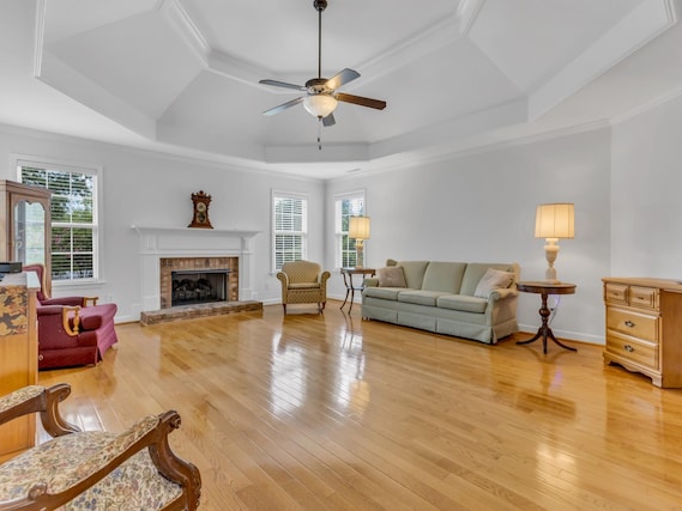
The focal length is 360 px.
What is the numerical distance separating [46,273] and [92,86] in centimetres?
229

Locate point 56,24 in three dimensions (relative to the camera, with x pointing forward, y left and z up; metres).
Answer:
(3.12, 2.55, 2.07)

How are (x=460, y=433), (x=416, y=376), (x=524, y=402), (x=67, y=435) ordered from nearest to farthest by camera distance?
1. (x=67, y=435)
2. (x=460, y=433)
3. (x=524, y=402)
4. (x=416, y=376)

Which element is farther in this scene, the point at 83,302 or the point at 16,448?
the point at 83,302

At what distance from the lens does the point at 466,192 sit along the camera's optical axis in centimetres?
589

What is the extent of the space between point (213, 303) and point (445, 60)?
523cm

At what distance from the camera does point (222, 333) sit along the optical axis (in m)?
4.91

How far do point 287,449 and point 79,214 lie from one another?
4.95 meters

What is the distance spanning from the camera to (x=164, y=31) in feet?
12.4

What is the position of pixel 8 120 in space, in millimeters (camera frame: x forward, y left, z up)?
(4316, 4144, 1689)

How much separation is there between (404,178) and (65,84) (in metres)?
5.13

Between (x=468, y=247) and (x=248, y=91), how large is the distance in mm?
4133

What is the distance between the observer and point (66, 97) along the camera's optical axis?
3.69 m

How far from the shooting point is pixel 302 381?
127 inches

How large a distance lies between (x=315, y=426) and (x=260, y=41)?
13.7 feet

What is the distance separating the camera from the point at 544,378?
3.41m

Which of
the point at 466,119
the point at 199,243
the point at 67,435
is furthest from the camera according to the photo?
the point at 199,243

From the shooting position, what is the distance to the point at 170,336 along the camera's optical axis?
4.71 metres

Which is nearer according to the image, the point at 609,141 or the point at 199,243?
the point at 609,141

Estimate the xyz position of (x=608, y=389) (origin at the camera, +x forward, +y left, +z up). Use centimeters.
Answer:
(317, -226, -114)

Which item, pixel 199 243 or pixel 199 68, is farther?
pixel 199 243

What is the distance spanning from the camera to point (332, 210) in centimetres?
811

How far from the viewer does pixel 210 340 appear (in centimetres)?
455
